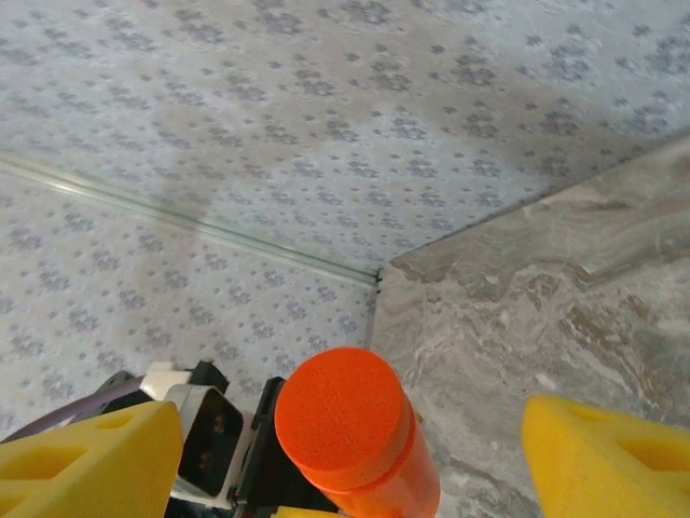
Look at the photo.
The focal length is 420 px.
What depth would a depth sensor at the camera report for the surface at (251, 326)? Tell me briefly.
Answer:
Maybe 34.8 in.
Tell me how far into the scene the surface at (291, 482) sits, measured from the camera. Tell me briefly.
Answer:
It's 9.0 in away.
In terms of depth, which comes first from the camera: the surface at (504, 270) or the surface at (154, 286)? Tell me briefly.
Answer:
That's the surface at (504, 270).
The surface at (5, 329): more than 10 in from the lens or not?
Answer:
yes
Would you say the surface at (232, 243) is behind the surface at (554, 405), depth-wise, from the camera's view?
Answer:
yes
